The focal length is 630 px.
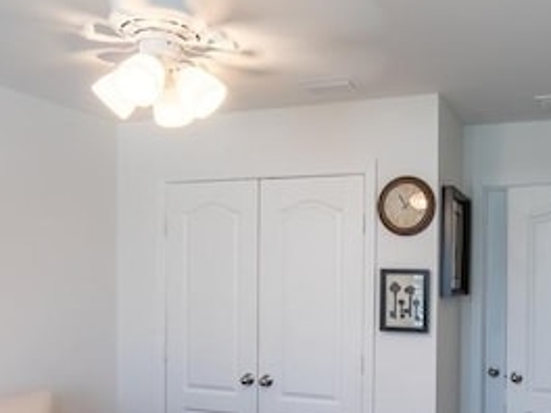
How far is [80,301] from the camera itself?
3.62 metres

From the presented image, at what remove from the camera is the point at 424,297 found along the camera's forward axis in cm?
302

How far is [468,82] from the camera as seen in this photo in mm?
2887

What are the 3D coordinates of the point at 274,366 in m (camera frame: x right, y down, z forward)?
(0.00, 0.89, 3.40)

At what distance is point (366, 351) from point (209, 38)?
1.69 m

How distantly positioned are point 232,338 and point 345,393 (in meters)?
0.72

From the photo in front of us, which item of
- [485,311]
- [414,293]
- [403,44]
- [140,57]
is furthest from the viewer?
[485,311]

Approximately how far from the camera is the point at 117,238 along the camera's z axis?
12.9 feet

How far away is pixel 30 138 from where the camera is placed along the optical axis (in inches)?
135

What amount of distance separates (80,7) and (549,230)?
8.56 feet

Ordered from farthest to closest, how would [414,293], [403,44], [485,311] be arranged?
[485,311], [414,293], [403,44]

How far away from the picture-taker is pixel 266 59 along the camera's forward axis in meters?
2.70

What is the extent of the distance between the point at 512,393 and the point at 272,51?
2345mm

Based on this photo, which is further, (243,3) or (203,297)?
(203,297)

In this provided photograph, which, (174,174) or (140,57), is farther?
(174,174)

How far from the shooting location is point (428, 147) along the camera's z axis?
3116 mm

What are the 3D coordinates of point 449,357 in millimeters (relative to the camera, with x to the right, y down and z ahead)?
(950, 821, 3246)

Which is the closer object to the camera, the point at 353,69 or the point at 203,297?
the point at 353,69

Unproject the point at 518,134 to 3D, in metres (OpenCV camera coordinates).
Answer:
(1.43, -0.42, 3.60)

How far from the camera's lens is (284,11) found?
7.22 feet

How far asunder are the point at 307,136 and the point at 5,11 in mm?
1567

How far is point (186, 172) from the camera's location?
3756 mm

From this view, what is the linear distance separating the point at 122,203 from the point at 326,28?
2041 millimetres
